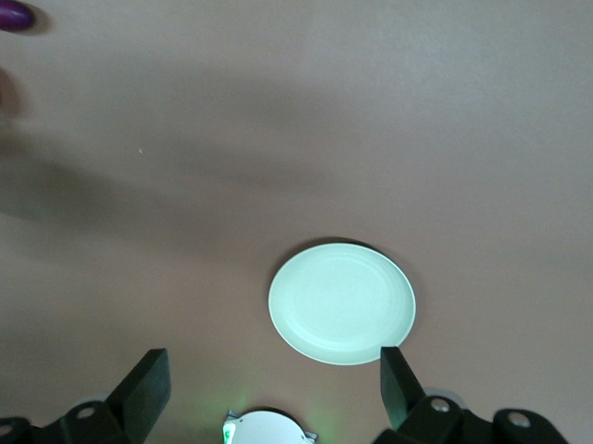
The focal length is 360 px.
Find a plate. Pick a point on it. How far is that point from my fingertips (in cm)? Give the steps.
Where the fingertips would meet: pixel (275, 353), depth ≈ 16.4 cm
Plate: pixel (343, 302), depth ≈ 56.6 cm
Forward = object depth − fingertip depth = 56.6 − 16.4 = 40.2 cm
Right of the fingertips ≈ 8.1 cm
Down from the fingertips ≈ 6.6 cm
Distance = √(forward² + right² + down²) = √(40.2² + 8.1² + 6.6²) = 41.5 cm
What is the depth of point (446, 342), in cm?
57.8
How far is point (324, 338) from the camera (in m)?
0.595
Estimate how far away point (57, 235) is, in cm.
60.1
